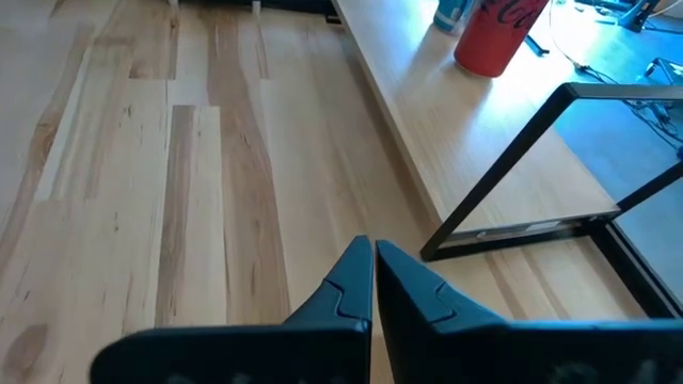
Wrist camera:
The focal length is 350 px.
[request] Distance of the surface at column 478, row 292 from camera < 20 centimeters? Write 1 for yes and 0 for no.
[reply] 0
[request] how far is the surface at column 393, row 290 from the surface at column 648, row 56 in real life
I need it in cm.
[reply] About 451.4 centimeters, straight-line.
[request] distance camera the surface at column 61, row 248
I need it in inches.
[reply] Roughly 9.3 inches.
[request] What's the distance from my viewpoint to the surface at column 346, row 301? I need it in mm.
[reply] Maybe 64 millimeters.
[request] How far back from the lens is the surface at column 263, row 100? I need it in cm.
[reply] About 37.5 centimeters from the camera.
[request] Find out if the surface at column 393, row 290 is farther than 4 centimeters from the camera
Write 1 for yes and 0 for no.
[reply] 1
